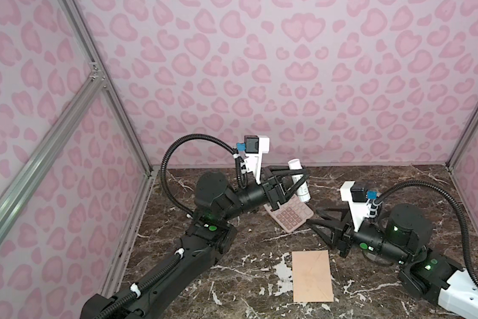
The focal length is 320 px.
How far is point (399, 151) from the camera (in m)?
1.230
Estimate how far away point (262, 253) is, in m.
0.990
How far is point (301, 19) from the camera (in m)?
0.877
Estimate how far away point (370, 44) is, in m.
0.925
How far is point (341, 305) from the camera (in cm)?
89.0
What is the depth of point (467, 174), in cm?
120.1
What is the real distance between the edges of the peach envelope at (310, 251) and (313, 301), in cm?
15.2
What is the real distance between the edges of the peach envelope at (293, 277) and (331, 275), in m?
0.112
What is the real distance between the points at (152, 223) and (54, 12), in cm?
62.8
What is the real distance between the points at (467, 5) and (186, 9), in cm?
74.4
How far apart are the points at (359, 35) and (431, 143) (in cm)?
51.8
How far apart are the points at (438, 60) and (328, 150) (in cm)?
46.0
